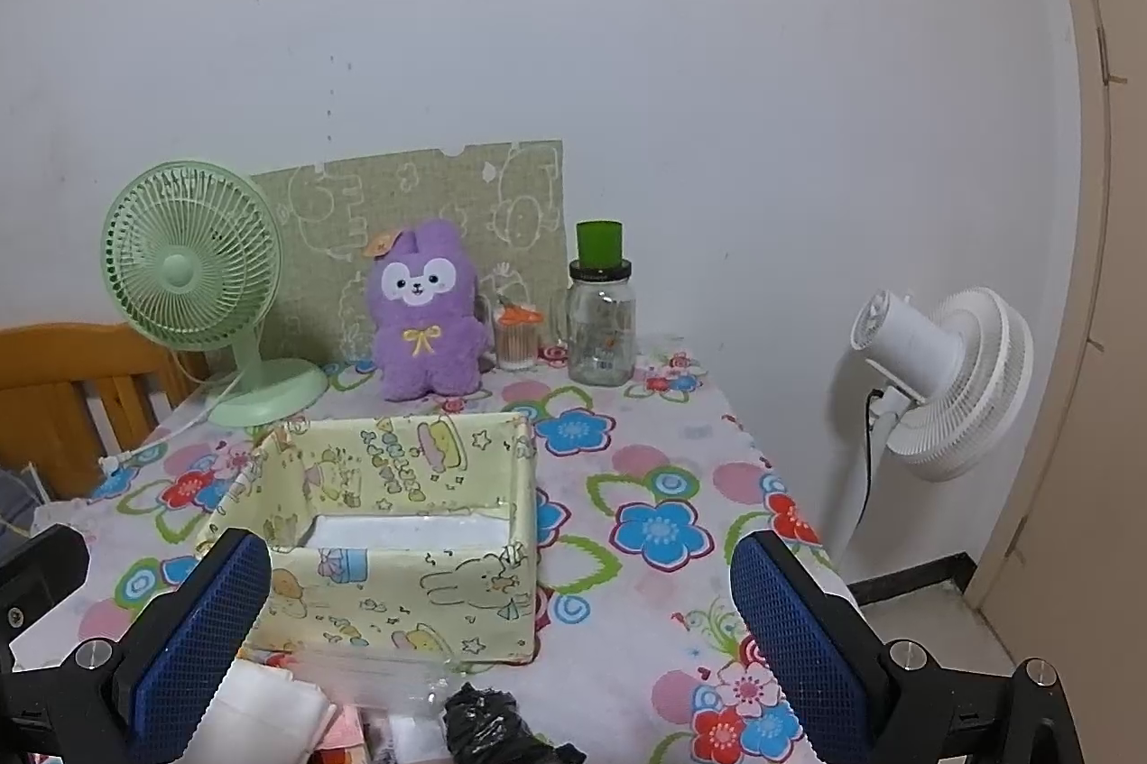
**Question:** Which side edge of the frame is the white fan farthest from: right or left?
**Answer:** Left.

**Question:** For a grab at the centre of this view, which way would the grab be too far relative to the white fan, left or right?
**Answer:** Left.

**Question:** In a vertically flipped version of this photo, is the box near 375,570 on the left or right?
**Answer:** Left.

